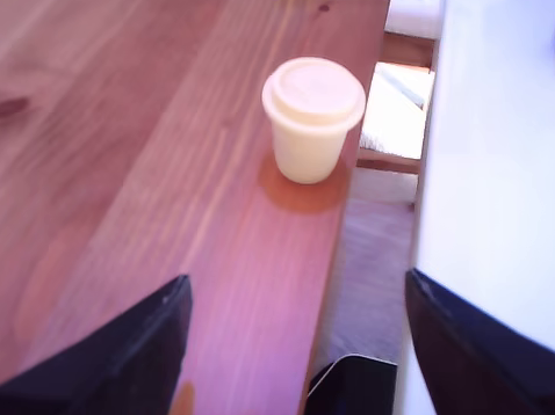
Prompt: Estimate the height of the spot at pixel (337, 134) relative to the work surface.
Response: 34 millimeters.

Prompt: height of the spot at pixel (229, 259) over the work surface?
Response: 0 millimeters.

